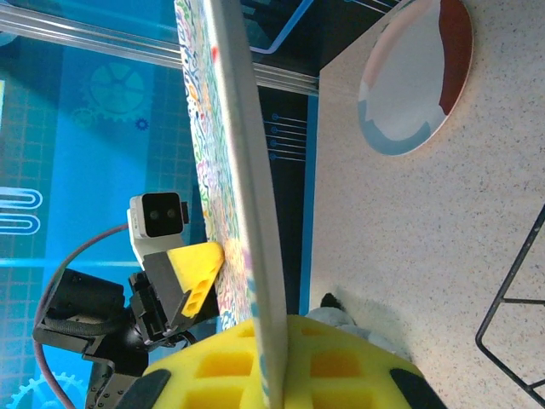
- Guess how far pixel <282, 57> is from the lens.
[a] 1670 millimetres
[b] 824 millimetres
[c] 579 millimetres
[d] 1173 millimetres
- b
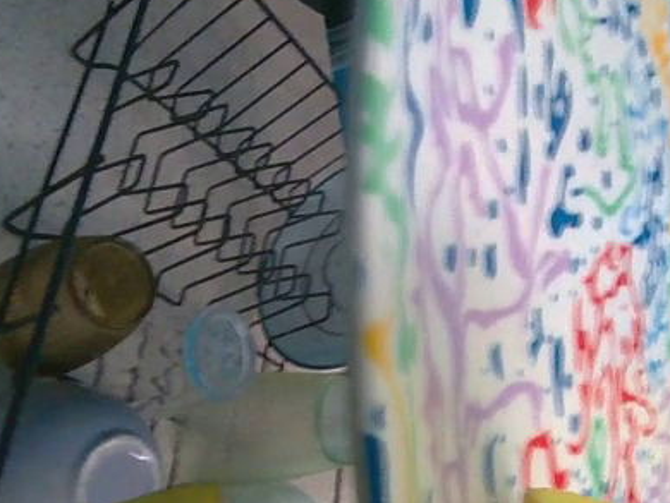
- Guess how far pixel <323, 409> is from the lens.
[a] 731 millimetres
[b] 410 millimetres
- b
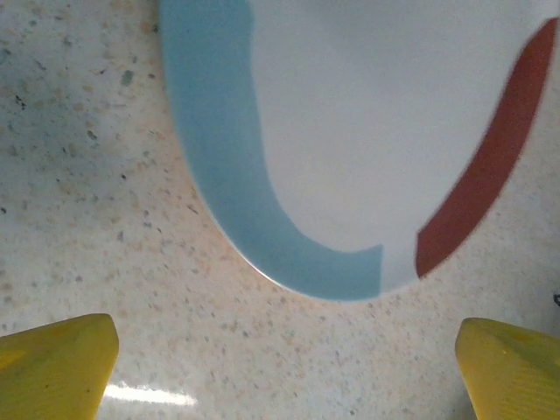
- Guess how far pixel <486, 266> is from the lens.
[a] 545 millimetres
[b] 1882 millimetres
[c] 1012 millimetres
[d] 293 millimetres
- d
